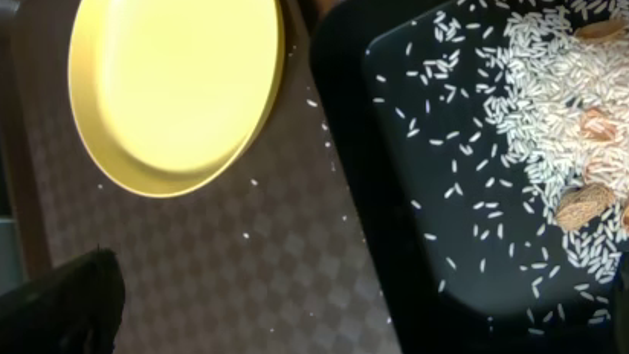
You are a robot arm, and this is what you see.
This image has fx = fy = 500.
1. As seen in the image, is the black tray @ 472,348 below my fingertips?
yes
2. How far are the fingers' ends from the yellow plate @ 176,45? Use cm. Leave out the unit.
27.9
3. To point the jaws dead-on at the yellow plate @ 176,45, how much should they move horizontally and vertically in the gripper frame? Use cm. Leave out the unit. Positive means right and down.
(-12.5, 2.5)
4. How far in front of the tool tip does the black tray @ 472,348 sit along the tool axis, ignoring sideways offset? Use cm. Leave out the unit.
9.8
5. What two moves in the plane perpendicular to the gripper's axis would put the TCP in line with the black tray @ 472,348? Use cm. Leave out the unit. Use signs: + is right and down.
(5.3, 13.1)
